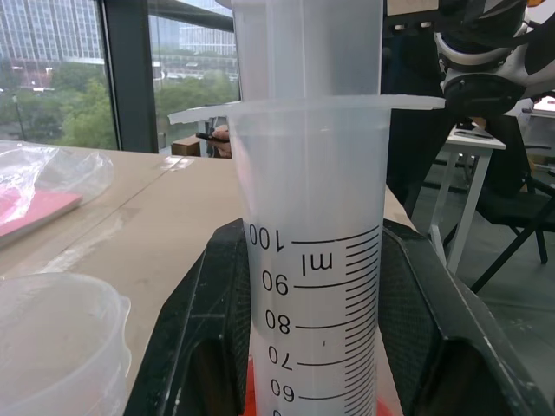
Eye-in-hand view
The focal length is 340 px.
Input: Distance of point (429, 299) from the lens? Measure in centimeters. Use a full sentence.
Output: Along the camera's viewing axis, point (429, 299) is 6.2 centimeters out.
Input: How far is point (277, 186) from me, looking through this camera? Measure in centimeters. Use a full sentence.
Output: From where the picture was taken, point (277, 186) is about 7.1 centimeters away.
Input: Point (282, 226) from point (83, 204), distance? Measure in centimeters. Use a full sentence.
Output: From point (282, 226) to point (83, 204) it is 43.6 centimeters.
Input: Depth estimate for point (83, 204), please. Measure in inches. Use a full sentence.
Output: Along the camera's viewing axis, point (83, 204) is 17.0 inches out.
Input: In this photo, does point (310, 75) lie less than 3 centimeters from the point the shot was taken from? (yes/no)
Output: No
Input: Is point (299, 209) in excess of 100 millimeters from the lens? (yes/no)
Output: No
